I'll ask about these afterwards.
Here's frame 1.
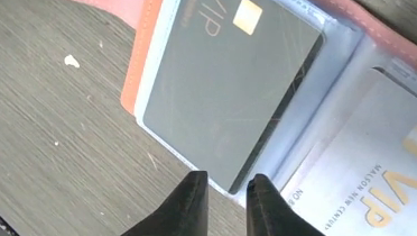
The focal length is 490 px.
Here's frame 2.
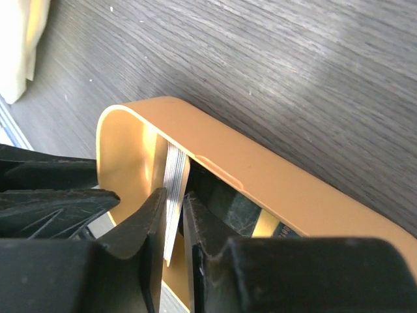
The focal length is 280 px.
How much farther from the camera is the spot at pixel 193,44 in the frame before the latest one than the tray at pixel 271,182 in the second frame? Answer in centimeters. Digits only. 7.0
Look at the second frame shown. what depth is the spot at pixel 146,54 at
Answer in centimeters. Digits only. 18.5
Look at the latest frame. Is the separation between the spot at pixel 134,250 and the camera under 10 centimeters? yes
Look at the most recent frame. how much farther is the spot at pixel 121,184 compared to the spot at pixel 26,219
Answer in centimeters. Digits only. 3.4
